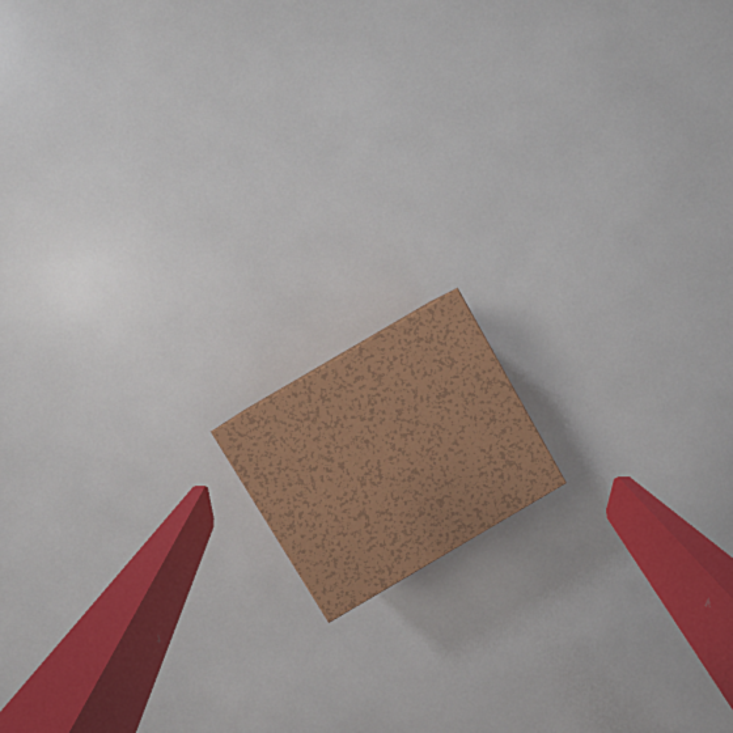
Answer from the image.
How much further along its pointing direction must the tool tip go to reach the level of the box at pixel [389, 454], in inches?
~2.5 in.
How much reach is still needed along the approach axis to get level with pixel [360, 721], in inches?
~2.4 in.
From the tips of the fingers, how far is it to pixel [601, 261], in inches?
~7.5 in.
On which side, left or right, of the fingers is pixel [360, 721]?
Left.
